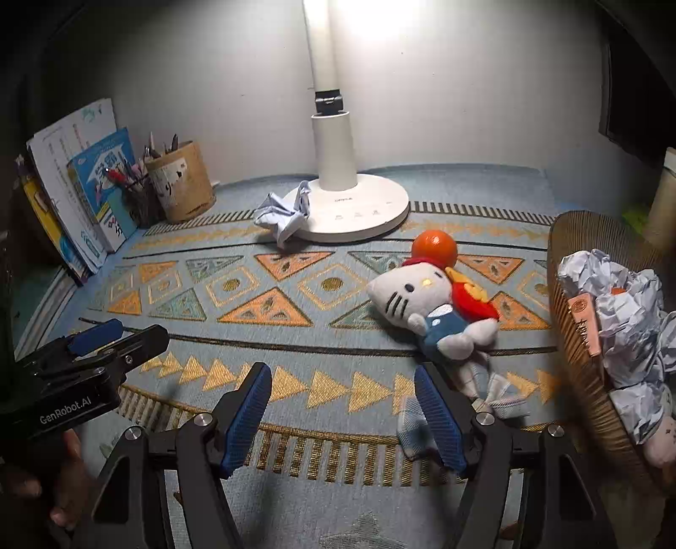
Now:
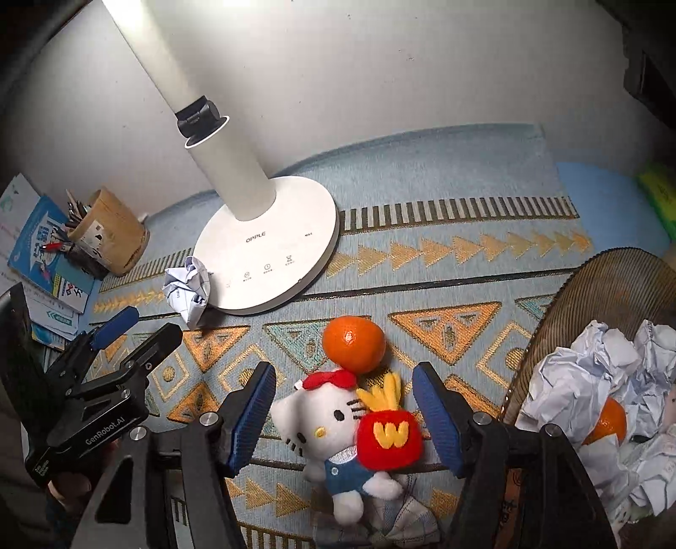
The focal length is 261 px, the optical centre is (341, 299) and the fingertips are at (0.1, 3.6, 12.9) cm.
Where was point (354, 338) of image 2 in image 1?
[441, 240]
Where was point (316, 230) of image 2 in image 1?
[395, 201]
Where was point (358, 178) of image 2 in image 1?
[418, 186]
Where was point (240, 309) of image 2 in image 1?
[333, 234]
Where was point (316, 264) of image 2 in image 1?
[397, 217]
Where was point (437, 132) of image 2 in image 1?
[474, 166]
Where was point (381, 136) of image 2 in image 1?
[436, 163]
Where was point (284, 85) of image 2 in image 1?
[381, 109]
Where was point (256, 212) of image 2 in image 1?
[344, 186]
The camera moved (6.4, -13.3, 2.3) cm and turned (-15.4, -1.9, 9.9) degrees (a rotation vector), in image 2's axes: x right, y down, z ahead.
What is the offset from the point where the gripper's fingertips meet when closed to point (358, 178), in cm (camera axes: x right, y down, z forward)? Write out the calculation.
Match in image 1: (418, 186)
Lens distortion: too large to triangulate
Estimated depth: about 25.0 cm
Right of the camera: about 1.8 cm
Down from the camera: about -12.6 cm
From the fingertips = (right, down, depth) - fingertips = (1.8, -12.6, 25.0) - (0.1, 3.6, 12.9) = (1.7, -16.2, 12.1) cm
Between the fingers? no
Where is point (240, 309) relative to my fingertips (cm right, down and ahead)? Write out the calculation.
Match in image 1: (333, 234)
Lens distortion: small
With the camera's turn undone = (333, 234) rotated by (15.4, 1.9, -9.9) degrees = (322, 155)
Disparity in y = 155 - 309 = -154 px
Pixels from centre = 155 - 299 = -144 px
Depth = (focal length * move down - pixels from centre * move ahead) / disparity = (261 * (-13.3) - (-144) * 2.3) / (-154) = (-3471.3 - (-331.2)) / (-154) = -3140.1 / (-154) = 20.4 cm
Right of the camera: about -8.3 cm
Down from the camera: about 0.9 cm
From the fingertips = (right, down, depth) - fingertips = (-8.3, 0.9, 20.4) - (0.1, 3.6, 12.9) = (-8.4, -2.7, 7.5) cm
Between the fingers? no
